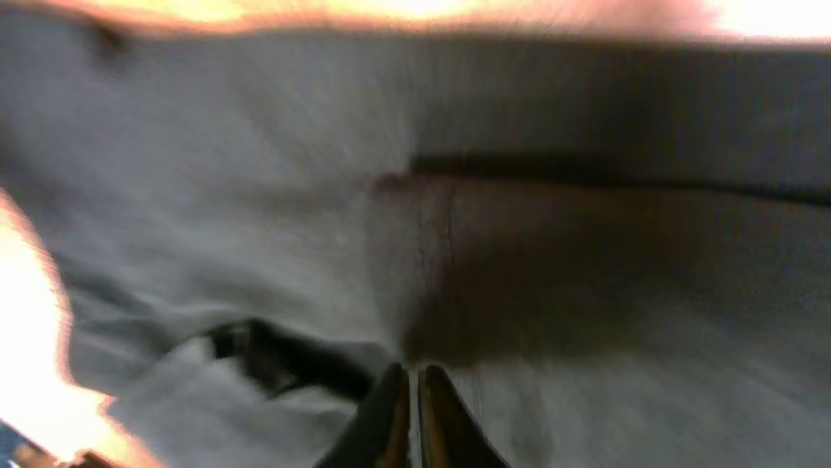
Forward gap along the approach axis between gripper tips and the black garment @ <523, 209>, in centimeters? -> The axial distance from the jaws to the black garment @ <523, 209> is 3 cm.
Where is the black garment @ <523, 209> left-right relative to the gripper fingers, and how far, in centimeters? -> The arm's lateral step to align the jaws with the black garment @ <523, 209> is 3 cm right.
